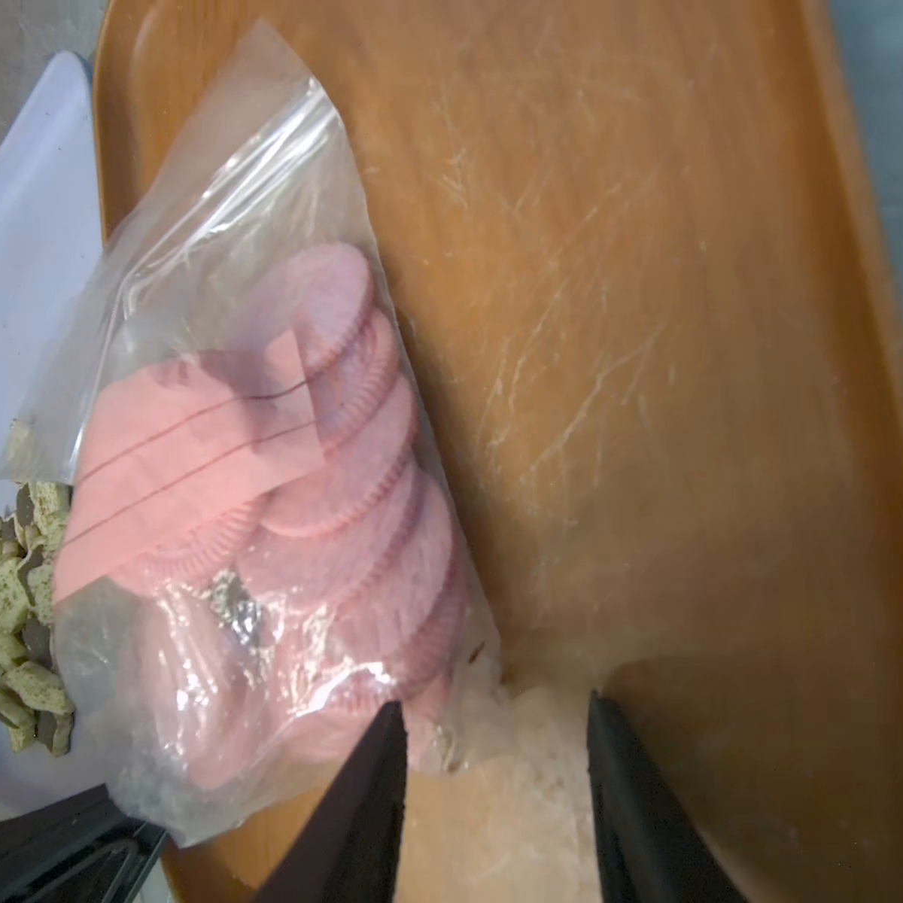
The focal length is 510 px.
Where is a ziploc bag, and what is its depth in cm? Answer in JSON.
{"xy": [266, 585], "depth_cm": 10.2}
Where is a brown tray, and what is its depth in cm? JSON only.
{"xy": [621, 208], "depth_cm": 9.5}
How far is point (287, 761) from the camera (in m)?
0.105
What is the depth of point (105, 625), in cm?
11.4
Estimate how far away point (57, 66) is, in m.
0.217
